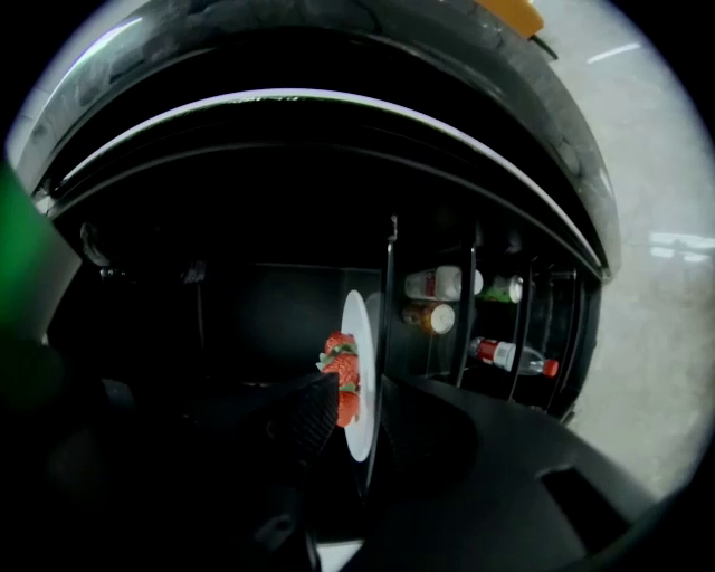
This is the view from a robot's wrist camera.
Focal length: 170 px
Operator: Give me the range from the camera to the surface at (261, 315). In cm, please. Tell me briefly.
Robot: In camera coordinates, the surface at (261, 315) has a depth of 31.9 centimeters.
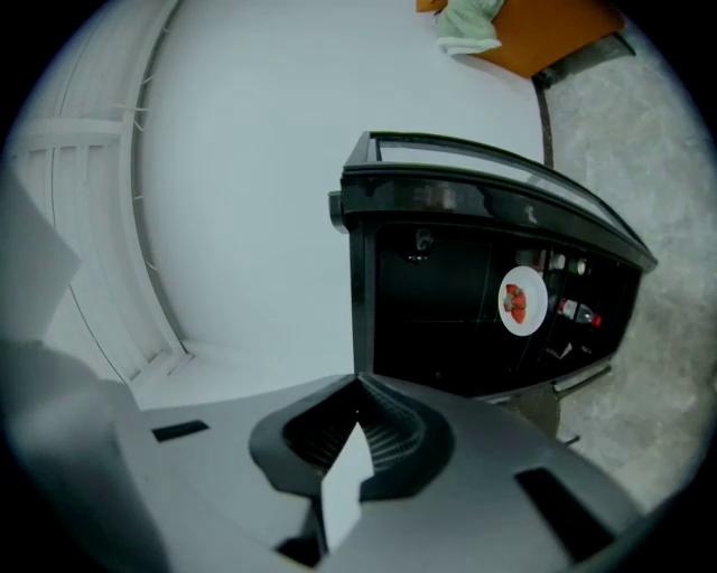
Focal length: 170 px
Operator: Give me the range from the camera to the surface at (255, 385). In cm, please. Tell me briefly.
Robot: In camera coordinates, the surface at (255, 385) has a depth of 93.7 centimeters.
